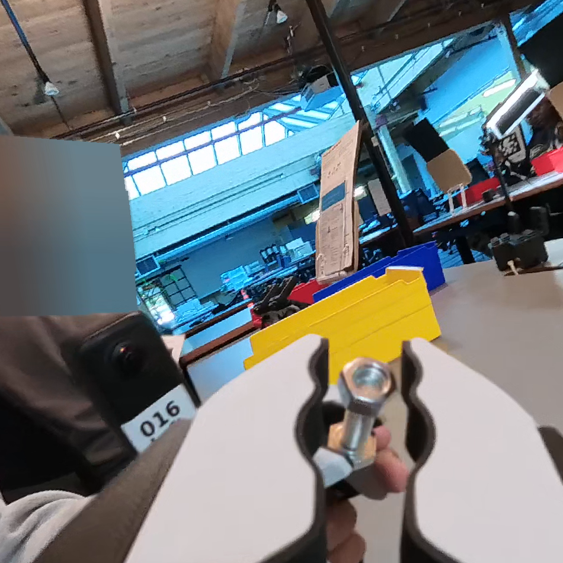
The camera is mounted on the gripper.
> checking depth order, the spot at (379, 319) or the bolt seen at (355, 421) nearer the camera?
The bolt seen at (355, 421)
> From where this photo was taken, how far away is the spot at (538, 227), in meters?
Roughly 0.806 m
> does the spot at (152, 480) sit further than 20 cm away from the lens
No
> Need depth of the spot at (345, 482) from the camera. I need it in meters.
Roughly 0.210 m
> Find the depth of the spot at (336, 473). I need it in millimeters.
Roughly 149 mm
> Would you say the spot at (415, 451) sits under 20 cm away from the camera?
Yes
